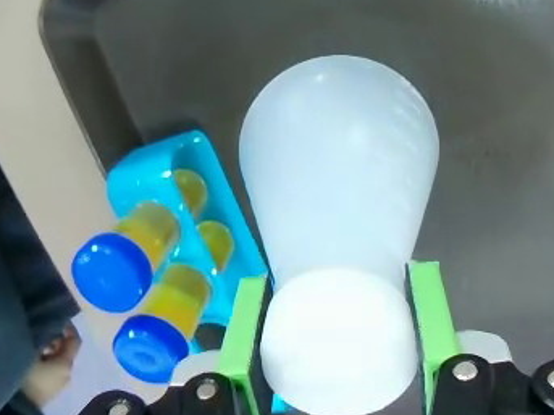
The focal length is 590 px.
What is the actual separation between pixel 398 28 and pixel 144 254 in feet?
0.537

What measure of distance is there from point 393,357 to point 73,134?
0.901ft

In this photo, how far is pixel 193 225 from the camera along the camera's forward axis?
290mm

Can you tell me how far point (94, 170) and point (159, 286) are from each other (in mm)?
110

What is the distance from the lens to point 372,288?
0.425ft

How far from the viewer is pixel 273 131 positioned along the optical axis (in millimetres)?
202

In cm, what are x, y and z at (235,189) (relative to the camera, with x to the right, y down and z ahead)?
(-2.4, -1.0, 33.7)

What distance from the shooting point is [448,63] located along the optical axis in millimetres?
283

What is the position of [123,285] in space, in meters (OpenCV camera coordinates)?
(-0.064, 0.033, 0.240)

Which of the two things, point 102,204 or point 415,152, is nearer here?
point 415,152

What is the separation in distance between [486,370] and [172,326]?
0.594 feet

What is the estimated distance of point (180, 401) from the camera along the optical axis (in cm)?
11.1

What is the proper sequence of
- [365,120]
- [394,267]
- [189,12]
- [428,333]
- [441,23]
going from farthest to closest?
[189,12] > [441,23] > [365,120] > [394,267] > [428,333]

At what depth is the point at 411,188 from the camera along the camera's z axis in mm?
181

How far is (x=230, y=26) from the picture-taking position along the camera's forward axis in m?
0.294

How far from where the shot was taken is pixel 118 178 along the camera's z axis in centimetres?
29.0

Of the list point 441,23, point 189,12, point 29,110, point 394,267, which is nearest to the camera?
point 394,267

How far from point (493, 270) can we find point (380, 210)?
0.663 ft

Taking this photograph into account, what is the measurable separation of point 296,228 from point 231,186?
179 mm

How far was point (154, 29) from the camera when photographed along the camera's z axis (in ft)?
0.991

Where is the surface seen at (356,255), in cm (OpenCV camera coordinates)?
(1.9, 1.2, 14.4)

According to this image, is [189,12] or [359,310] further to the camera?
[189,12]

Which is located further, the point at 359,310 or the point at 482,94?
the point at 482,94
